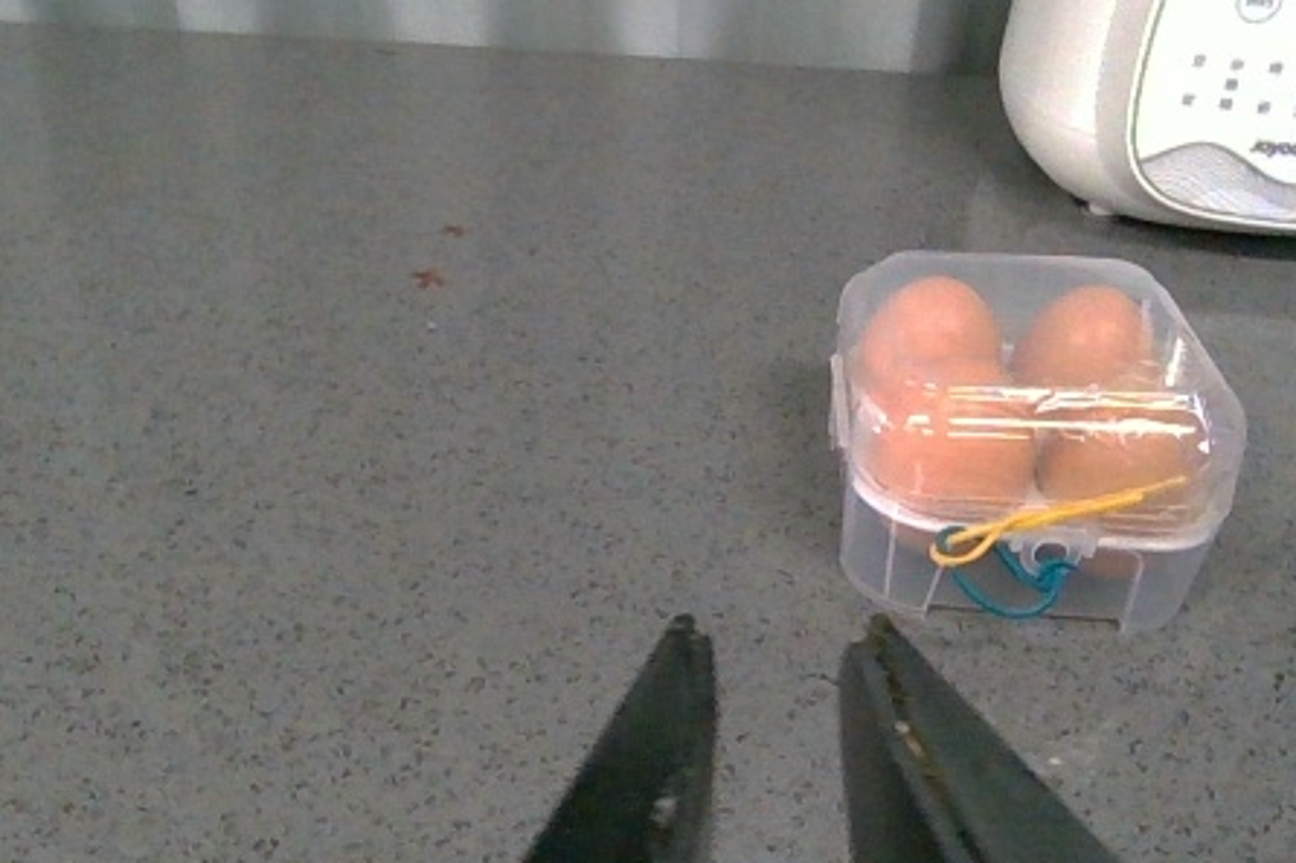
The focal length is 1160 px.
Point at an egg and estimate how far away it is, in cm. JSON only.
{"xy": [1088, 335], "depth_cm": 33.1}
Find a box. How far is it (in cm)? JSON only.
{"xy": [1035, 416], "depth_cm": 28.8}
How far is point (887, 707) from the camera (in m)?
0.09
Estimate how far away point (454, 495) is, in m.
0.34
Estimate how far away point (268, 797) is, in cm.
24.9
